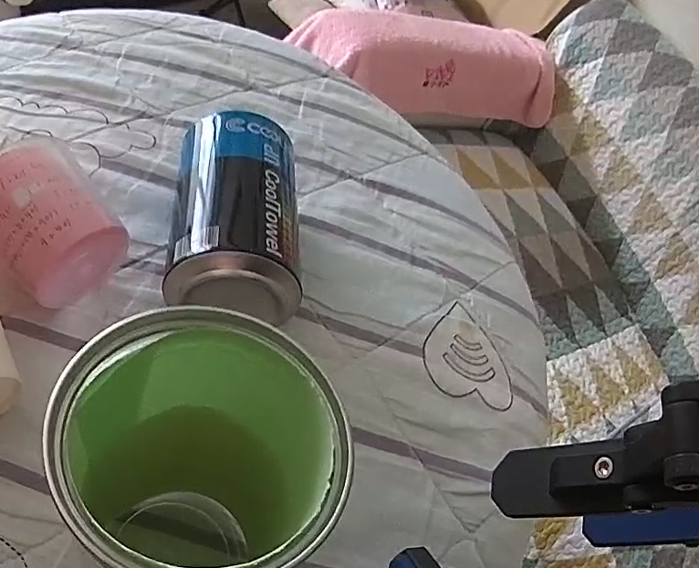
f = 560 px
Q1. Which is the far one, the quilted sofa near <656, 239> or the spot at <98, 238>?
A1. the quilted sofa near <656, 239>

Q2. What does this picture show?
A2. It shows a few containers on a round, pale-covered table beside a seat with a triangle-patterned quilted cover.

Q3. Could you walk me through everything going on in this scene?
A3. A round table with a pale, striped, quilted-looking cover holds an open container with a green inside, a blue and black CoolTowel canister lying near it, and a translucent pink cup-like item. Behind it is a seat covered in a quilt of grey, teal, mustard and white triangles, with a pink cloth draped at the far end. Black gripper parts poke in at the lower right.

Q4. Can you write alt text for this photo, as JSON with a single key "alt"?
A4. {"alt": "Open green-lined container, a CoolTowel canister and a pink cup-like item on a round covered table next to a patterned quilted seat"}

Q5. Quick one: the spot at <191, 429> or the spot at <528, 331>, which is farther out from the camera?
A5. the spot at <528, 331>

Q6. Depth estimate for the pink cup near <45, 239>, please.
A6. 0.217 meters

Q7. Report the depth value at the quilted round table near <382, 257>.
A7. 0.344 meters

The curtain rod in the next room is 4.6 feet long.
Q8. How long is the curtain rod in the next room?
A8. 4.6 feet

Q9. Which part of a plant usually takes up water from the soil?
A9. The roots

